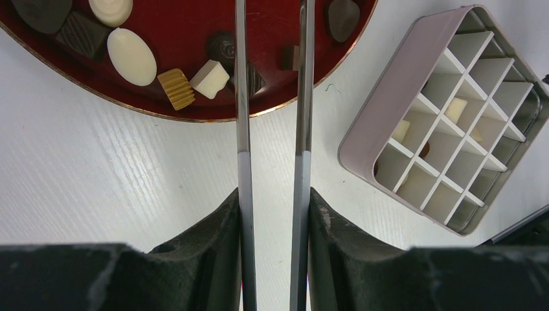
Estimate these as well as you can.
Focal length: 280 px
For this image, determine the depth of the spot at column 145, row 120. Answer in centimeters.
22.7 centimeters.
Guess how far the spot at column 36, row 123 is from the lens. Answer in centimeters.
20.2 centimeters.
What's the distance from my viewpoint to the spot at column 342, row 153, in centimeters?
28.8 centimeters.
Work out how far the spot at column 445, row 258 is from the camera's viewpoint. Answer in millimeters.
34 millimeters.
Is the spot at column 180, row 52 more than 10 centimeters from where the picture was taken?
Yes.
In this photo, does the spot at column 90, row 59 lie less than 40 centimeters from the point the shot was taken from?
Yes.
